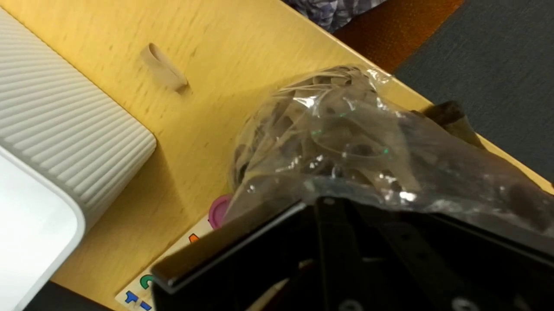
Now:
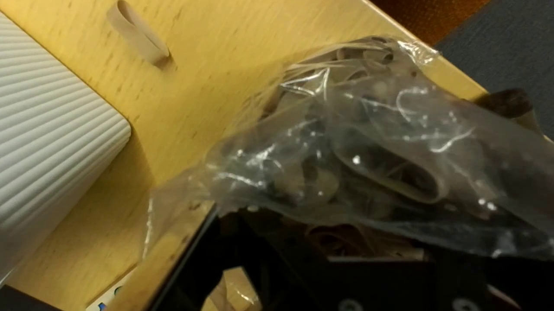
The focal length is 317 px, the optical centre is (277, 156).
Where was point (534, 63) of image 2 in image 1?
[508, 74]
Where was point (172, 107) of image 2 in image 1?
[189, 123]
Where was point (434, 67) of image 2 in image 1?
[389, 86]
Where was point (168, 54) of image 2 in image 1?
[186, 83]
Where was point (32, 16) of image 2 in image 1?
[82, 57]
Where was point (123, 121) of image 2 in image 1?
[150, 135]
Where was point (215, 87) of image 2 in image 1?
[222, 106]
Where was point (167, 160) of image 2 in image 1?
[184, 165]
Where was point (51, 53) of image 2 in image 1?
[95, 84]
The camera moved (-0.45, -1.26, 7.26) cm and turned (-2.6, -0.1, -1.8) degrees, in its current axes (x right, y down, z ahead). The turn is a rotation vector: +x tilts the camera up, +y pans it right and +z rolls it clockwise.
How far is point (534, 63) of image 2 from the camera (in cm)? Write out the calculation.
Match in image 1: (508, 74)
Lens distortion: small
Corrected for the turn = (508, 74) rotated by (2.6, 0.1, 1.8) degrees = (514, 66)
Shift in x = 514 - 534 = -20 px
Pixels from centre = 514 - 277 = 237 px
Depth = (focal length × move right - pixels from centre × move ahead) / shift = (317 × (-0.45) - 237 × 7.26) / (-20) = (-142.65 - 1720.62) / (-20) = -1863.27 / (-20) = 93.2 cm
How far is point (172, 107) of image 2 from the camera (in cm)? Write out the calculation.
Match in image 1: (189, 123)
Lens distortion: small
Corrected for the turn = (189, 123) rotated by (2.6, 0.1, 1.8) degrees = (190, 106)
Shift in x = 190 - 172 = 18 px
Pixels from centre = 190 - 277 = -87 px
Depth = (focal length × move right - pixels from centre × move ahead) / shift = (317 × (-0.45) - (-87) × 7.26) / 18 = (-142.65 - (-631.62)) / 18 = 488.97 / 18 = 27.2 cm
